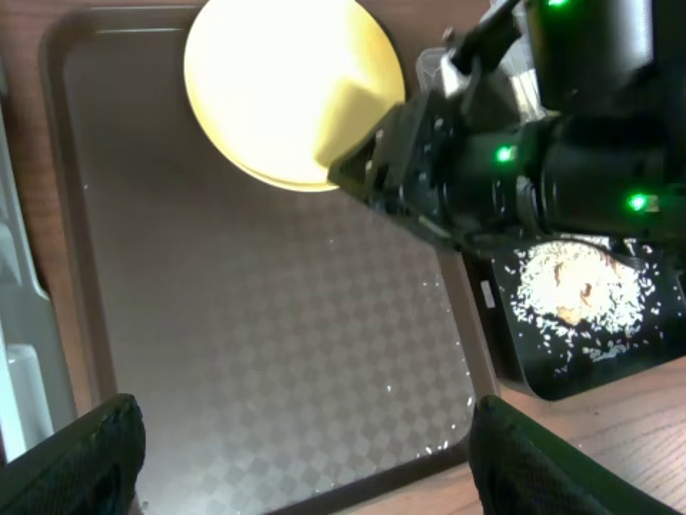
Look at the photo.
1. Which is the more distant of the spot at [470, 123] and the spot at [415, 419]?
The spot at [415, 419]
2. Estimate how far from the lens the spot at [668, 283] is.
50.7 cm
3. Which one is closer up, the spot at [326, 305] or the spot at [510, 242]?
The spot at [510, 242]
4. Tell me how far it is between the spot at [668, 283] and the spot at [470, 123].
37.8 cm
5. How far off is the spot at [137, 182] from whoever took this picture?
33.2 cm
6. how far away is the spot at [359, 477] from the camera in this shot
34.8 cm
